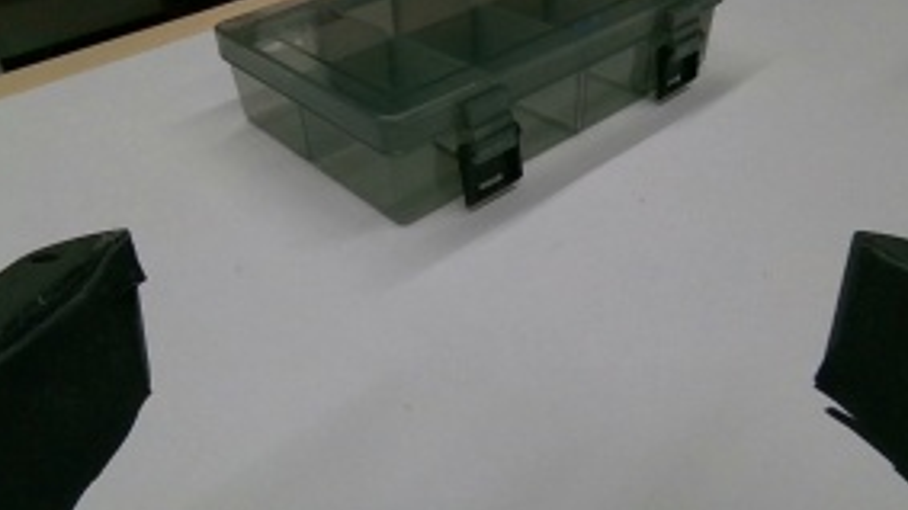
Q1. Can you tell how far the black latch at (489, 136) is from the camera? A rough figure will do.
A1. around 10 inches

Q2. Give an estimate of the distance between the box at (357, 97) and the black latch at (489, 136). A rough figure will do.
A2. around 2 inches

